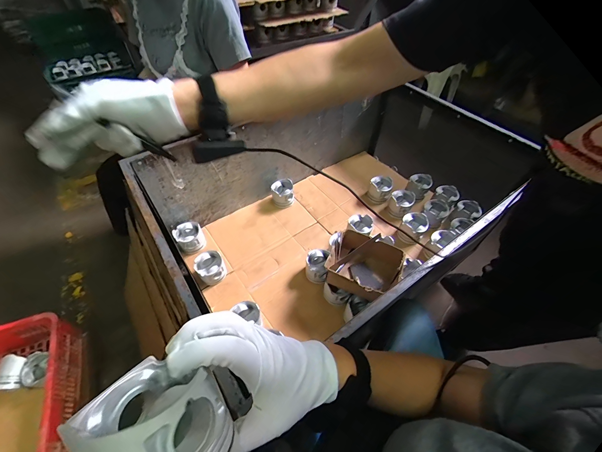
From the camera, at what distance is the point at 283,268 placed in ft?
3.226

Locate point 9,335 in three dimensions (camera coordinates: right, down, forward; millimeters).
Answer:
(-915, 345, 864)

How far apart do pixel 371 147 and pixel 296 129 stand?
49.0cm

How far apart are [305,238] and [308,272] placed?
17.6 cm

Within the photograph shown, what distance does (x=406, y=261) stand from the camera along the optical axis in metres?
0.922

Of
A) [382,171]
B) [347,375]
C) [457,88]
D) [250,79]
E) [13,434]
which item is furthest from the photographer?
[457,88]

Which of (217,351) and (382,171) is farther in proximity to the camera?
(382,171)

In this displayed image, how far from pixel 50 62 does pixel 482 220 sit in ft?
8.856

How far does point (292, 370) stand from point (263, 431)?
0.173ft

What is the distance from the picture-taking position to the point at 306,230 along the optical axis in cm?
109.2

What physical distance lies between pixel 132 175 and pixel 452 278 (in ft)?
4.275

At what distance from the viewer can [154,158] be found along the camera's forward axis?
804mm

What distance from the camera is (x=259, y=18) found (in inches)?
50.31

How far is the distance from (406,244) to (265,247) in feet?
1.707

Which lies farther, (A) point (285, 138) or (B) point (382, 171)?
(B) point (382, 171)

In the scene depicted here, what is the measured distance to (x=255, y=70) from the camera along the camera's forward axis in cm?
35.3

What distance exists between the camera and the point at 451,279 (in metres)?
1.248

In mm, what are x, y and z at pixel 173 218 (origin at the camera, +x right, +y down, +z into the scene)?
(-454, -28, 982)

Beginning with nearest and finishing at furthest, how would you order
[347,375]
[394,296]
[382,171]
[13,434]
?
1. [347,375]
2. [394,296]
3. [13,434]
4. [382,171]

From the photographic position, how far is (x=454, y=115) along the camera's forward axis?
1.003m

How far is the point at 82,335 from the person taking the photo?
37.23 inches

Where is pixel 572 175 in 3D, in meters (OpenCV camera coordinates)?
(0.388, -0.073, 0.393)

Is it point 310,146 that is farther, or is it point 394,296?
point 310,146
